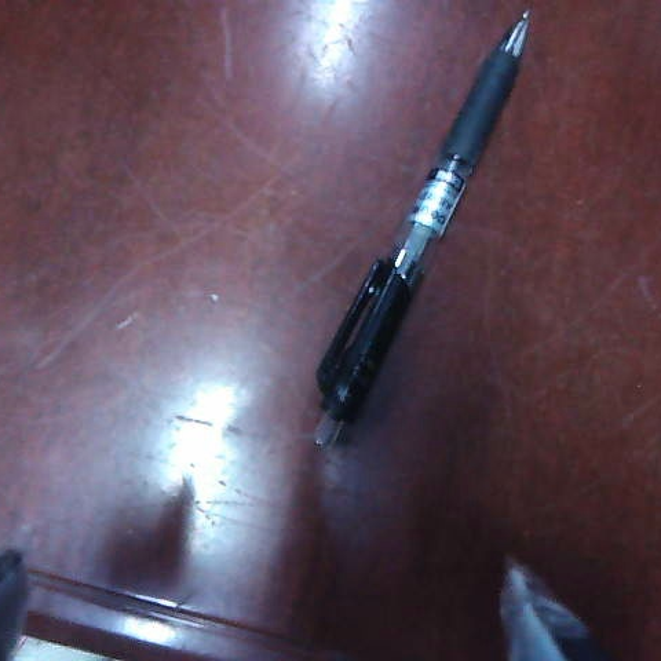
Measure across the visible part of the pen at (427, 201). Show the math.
Physical size ≈ 14.3 cm
Edges: (315, 437), (511, 27)
Size in the image = √((511 − 315)² + (437 − 27)²) = 454 px
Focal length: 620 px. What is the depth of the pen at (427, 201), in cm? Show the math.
Distance = focal length × physical size / size in the image = 620 × 14.3 / 454 = 19.5 cm
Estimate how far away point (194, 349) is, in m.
0.18
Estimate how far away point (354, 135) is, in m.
0.20
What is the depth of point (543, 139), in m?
0.20
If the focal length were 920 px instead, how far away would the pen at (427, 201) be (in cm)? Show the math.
Distance = focal length × physical size / size in the image = 920 × 14.3 / 454 = 29.0 cm
